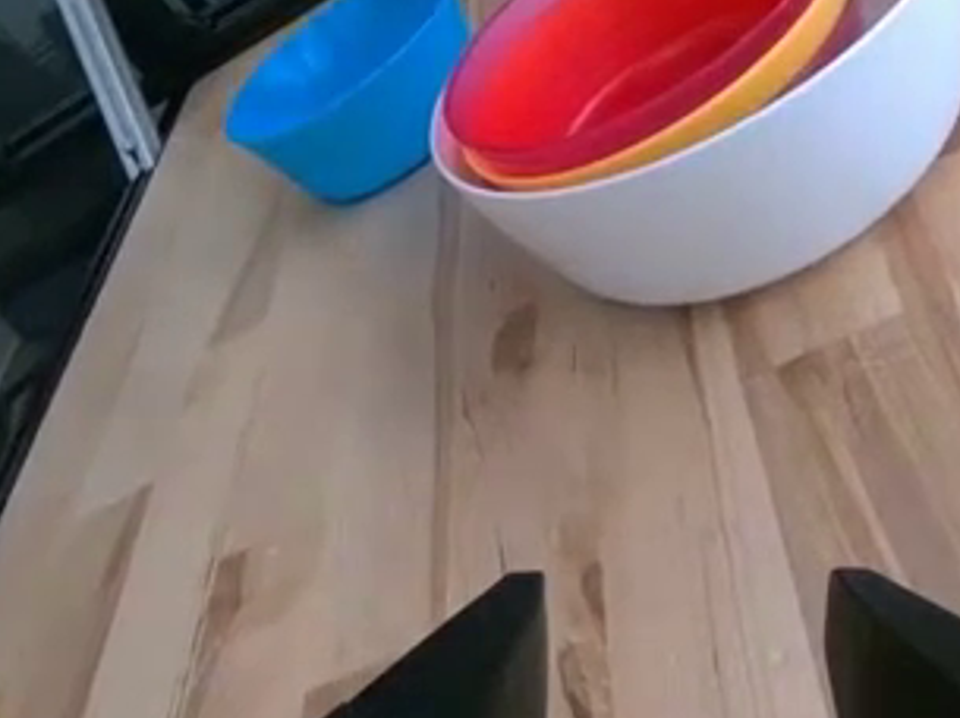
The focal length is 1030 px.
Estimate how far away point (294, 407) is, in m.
0.36
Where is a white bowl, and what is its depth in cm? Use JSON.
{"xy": [716, 222], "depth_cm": 25.2}
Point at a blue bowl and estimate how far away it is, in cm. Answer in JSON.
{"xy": [328, 111], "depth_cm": 40.1}
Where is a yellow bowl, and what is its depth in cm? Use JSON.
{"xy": [769, 74], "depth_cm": 23.6}
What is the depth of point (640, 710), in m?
0.22
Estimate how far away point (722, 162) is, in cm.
23.4
